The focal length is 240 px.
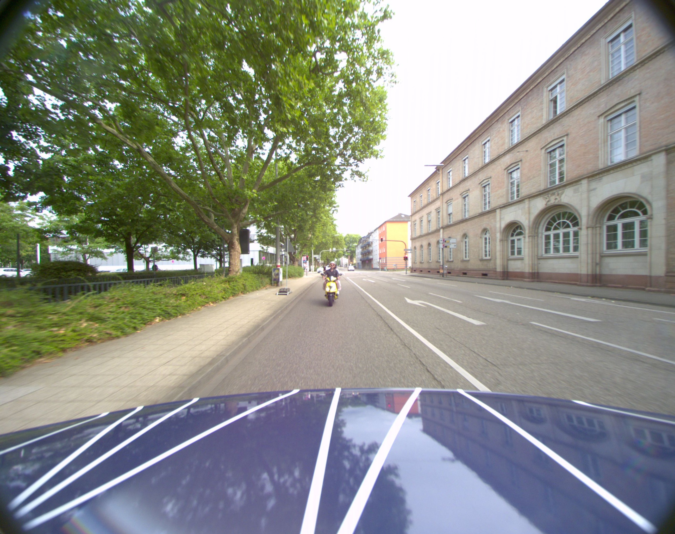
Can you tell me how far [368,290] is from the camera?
583 inches

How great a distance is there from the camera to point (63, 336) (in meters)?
4.10

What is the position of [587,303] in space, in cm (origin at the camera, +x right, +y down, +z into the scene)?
(958, 129, 912)

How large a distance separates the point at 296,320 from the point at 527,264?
56.2 feet

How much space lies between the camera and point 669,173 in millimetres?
9487

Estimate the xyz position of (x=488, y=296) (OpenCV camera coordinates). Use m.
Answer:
(7.04, 1.24, 11.17)

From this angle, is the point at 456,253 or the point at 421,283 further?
the point at 456,253

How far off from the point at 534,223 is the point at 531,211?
34.0 inches

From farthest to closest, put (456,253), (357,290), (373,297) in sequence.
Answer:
(456,253)
(357,290)
(373,297)

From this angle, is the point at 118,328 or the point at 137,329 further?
the point at 137,329

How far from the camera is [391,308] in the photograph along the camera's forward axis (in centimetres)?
885

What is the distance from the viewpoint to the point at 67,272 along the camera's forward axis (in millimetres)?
10597

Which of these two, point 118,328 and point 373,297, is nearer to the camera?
point 118,328

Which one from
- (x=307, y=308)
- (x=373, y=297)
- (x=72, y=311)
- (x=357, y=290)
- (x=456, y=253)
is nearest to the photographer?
(x=72, y=311)

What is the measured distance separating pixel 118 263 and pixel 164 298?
66051 mm

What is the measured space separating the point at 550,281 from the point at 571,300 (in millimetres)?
6441

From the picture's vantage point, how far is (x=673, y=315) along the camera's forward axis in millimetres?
7056

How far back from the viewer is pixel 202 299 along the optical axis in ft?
27.5

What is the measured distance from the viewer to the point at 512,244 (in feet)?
61.3

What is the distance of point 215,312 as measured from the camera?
26.3 ft

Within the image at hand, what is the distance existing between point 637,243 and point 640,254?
22.2 inches

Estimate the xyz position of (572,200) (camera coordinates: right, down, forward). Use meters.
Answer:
(13.16, -3.88, 13.34)

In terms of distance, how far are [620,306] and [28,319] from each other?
51.8 ft
